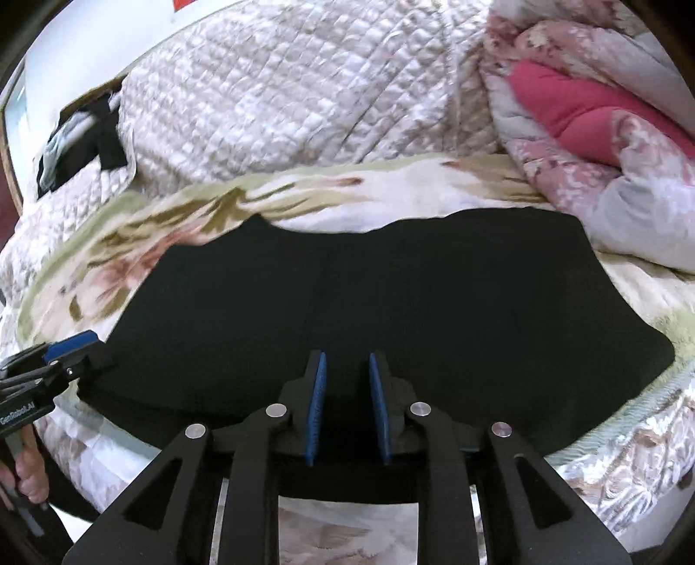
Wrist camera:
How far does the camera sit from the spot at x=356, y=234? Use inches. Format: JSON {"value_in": 8.1}
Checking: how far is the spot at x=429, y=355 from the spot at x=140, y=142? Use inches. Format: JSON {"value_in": 29.3}
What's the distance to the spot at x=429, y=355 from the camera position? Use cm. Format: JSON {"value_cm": 11.9}
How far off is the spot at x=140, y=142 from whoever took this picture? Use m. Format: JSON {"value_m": 0.434}
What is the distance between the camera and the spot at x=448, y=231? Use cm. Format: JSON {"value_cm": 17.8}
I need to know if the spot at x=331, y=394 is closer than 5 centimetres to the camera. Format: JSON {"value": false}
